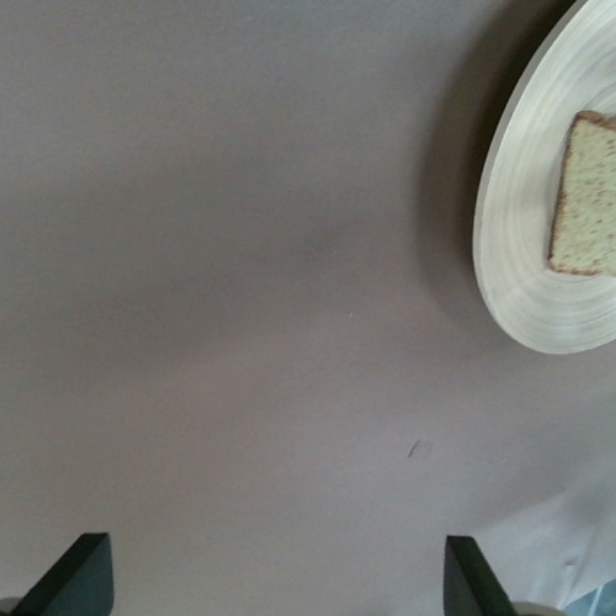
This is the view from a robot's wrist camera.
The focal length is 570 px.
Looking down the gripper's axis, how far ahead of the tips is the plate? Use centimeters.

30 centimeters

